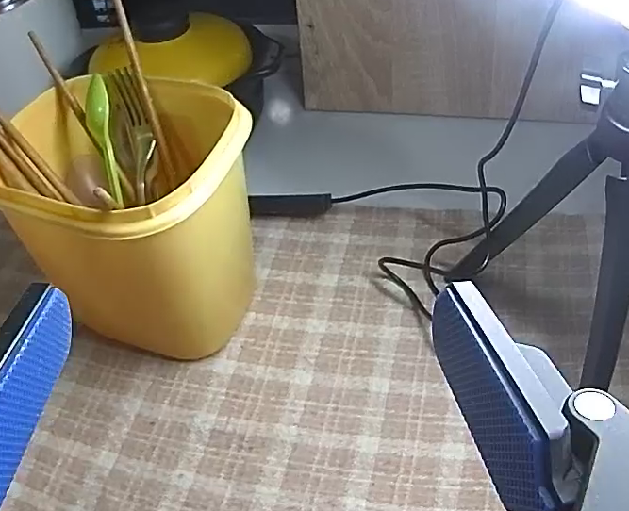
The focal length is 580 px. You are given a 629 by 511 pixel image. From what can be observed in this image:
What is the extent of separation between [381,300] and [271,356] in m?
0.08

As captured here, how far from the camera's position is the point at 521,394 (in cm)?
8.3

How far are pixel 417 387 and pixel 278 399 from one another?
8.0 cm

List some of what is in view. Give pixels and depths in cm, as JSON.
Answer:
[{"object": "fork", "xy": [132, 113], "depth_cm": 33.7}]

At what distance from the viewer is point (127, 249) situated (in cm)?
26.3

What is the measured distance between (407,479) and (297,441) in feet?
0.21

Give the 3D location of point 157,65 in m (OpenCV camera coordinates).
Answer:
(-0.124, -0.147, 0.426)

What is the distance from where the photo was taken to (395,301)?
377 millimetres

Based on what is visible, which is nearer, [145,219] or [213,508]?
[145,219]

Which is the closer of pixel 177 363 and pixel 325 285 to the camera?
pixel 177 363

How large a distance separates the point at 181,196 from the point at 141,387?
14.9cm

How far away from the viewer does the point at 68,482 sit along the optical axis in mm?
299

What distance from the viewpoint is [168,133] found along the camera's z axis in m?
0.34

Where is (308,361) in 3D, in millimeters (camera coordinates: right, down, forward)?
(-3, 65, 351)

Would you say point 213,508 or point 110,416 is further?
point 110,416

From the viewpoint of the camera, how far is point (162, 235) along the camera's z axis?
0.854ft

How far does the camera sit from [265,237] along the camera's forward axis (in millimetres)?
423

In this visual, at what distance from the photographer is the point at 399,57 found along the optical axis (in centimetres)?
47.7
